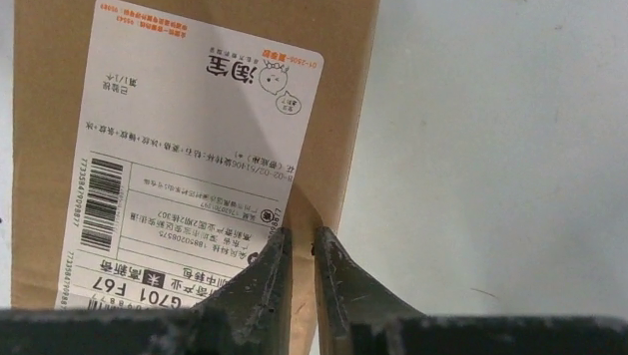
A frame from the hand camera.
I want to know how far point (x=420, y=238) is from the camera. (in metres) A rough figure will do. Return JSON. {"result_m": 0.23}
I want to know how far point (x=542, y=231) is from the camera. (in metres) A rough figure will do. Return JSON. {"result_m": 0.21}
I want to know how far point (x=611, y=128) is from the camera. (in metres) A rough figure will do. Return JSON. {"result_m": 0.20}
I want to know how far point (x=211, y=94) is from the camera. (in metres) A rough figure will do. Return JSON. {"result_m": 0.15}
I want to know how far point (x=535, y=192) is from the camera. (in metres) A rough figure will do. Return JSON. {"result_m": 0.21}
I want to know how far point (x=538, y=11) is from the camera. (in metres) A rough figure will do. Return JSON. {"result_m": 0.20}
